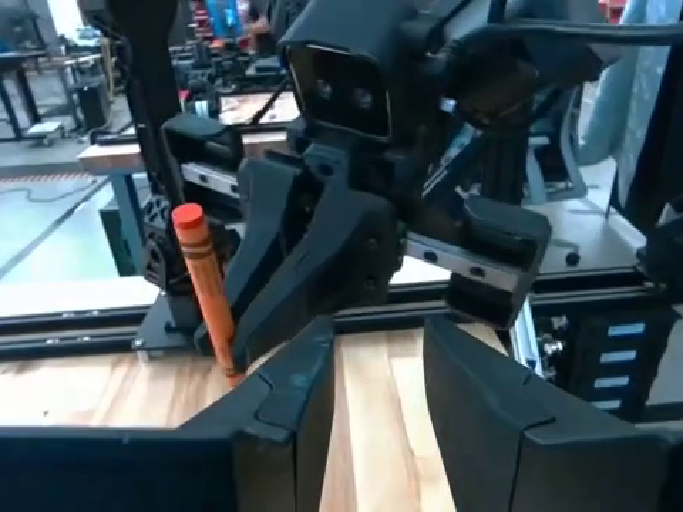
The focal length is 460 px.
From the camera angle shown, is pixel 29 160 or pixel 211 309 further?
pixel 29 160

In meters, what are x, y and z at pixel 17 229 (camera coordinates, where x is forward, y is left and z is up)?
(3.249, 2.300, 0.186)

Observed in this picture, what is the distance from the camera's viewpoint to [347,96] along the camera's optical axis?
0.604ft

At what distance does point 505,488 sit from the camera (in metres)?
0.065

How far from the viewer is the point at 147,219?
1.641 ft

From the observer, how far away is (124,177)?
1570mm

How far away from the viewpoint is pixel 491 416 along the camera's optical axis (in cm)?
6.8

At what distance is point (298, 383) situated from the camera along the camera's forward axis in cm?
7.0

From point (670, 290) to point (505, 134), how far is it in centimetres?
31.9

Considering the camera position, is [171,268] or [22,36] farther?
[22,36]

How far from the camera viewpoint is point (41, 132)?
4.896m

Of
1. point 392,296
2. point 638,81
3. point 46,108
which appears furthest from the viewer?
point 46,108

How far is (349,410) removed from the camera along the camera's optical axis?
45.5 centimetres

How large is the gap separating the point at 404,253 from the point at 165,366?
16.69 inches

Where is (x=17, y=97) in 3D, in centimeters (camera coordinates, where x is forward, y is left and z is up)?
(499.8, 353.5, 173.2)

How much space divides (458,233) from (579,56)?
0.316 feet

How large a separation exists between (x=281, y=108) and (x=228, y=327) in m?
1.774

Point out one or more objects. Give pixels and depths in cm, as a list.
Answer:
- crayon (199, 285): 13.8 cm
